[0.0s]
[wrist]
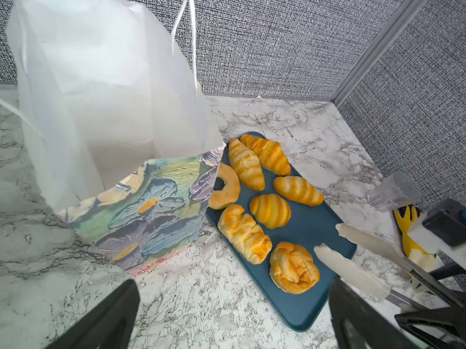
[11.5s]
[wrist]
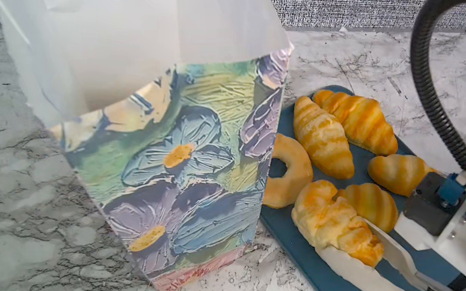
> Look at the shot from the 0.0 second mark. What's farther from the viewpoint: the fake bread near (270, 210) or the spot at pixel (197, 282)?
the fake bread near (270, 210)
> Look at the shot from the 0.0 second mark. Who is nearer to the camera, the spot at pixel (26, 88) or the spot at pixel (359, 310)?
the spot at pixel (359, 310)
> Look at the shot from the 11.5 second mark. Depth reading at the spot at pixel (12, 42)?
16.6 cm
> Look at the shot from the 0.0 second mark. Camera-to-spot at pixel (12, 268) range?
27.9 cm
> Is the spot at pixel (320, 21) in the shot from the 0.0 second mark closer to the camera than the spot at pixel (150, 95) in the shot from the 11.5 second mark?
no
